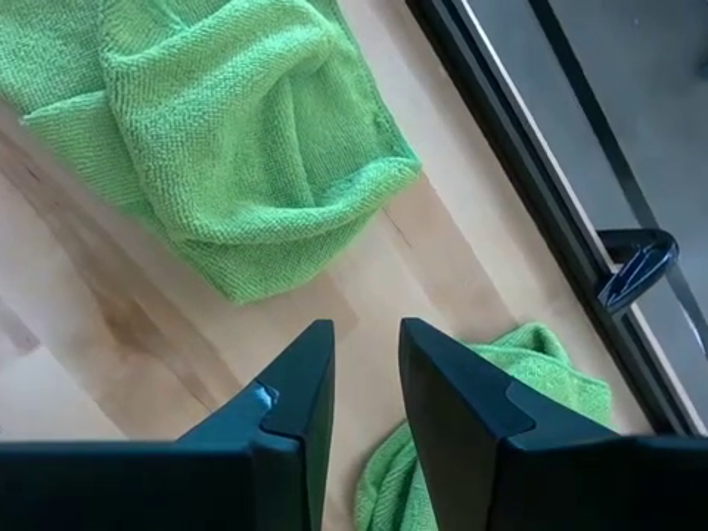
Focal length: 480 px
Say the depth of the surface at (139, 89).
a: 0.137 meters b: 0.293 meters c: 0.201 meters
c
Estimate depth: the surface at (36, 129).
a: 0.203 meters b: 0.871 meters c: 0.420 meters d: 0.098 meters
a
Please estimate how far the surface at (518, 143) lies from the surface at (620, 137).
a: 1.547 meters b: 3.573 meters c: 1.018 meters d: 2.351 meters
a
